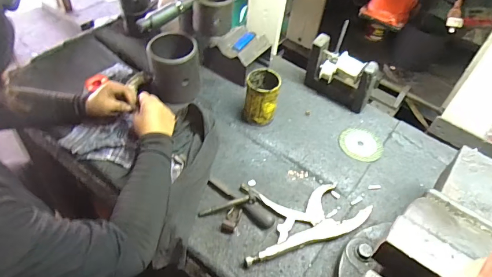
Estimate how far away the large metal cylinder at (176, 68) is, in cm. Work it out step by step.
Edge pixels: (172, 32), (172, 104)
Actual span ~ 17.1 cm
Span in the image = 104 - 32 = 72 px
Focal length ~ 350 px
Distance = focal length * actual span / span in the image = 350 * 17.1 / 72 = 83.1 cm
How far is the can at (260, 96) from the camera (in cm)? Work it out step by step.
Edge pixels: (267, 68), (255, 125)
Actual span ~ 13.5 cm
Span in the image = sqrt((267 - 255)**2 + (125 - 68)**2) = 58 px
Distance = focal length * actual span / span in the image = 350 * 13.5 / 58 = 81.5 cm
